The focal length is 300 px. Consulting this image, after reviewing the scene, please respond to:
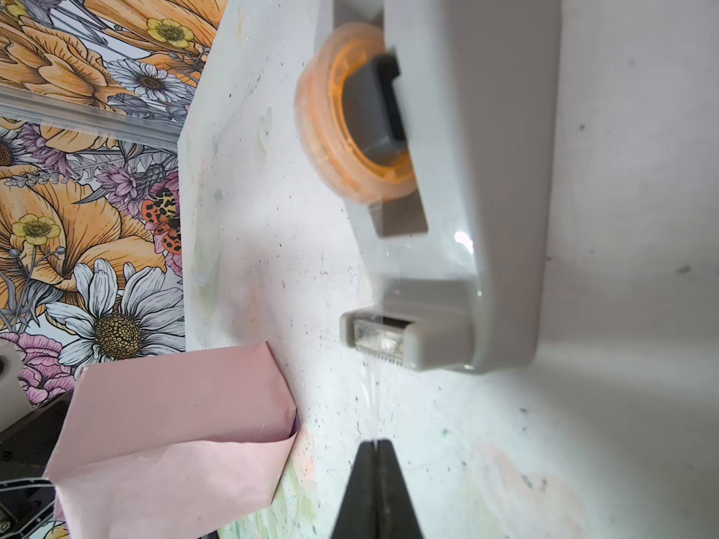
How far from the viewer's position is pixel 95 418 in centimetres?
19.2

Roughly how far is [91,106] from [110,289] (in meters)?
0.369

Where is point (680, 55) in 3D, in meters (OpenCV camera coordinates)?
(0.071, -0.044, 0.065)

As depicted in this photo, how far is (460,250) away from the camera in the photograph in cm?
7.5

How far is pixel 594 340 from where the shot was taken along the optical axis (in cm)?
7.8

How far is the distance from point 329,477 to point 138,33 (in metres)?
0.620

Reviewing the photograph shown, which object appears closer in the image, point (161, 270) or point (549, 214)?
point (549, 214)

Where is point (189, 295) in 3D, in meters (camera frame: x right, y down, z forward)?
(-0.365, 0.055, 0.672)

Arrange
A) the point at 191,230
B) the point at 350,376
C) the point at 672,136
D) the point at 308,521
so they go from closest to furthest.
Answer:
the point at 672,136, the point at 350,376, the point at 308,521, the point at 191,230

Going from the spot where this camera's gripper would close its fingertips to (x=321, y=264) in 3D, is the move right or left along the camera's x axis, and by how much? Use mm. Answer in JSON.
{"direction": "left", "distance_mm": 28}

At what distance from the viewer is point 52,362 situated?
669 millimetres

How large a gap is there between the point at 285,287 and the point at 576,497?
0.697 feet

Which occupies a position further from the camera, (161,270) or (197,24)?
(161,270)

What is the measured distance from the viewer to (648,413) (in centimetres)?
6.8

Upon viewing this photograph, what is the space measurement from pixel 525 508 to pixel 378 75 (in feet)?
0.418

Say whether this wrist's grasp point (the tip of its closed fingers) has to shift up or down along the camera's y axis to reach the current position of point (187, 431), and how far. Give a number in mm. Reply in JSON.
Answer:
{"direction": "down", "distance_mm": 44}

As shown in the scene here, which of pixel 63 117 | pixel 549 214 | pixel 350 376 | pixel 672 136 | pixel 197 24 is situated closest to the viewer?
pixel 672 136

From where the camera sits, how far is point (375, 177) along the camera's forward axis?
0.082 meters

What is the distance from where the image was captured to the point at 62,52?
0.531 metres

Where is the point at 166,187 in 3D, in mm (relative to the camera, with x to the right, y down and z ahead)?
(-482, -192, 797)

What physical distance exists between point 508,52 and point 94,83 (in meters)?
0.808

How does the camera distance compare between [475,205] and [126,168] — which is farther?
[126,168]

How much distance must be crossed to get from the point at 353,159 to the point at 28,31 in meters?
0.699

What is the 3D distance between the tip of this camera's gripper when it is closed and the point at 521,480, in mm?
51

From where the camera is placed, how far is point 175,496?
210mm

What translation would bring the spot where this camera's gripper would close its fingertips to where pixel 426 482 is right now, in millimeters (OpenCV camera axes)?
(26, 32, 35)

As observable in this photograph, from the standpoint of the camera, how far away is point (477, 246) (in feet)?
0.240
